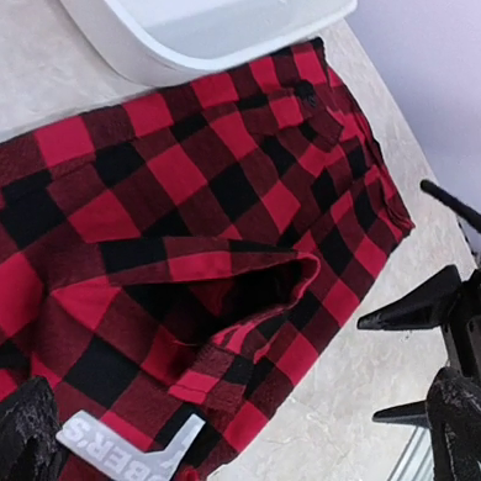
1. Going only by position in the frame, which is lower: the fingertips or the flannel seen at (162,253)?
The fingertips.
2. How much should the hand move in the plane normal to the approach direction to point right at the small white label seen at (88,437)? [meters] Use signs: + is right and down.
(-0.093, 0.156)
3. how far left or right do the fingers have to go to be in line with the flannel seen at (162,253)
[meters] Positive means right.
-0.042
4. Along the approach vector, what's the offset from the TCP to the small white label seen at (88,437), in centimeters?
7.7
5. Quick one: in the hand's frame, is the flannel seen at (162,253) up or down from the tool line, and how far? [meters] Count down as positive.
0.054
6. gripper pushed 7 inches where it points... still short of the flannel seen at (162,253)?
Nope.
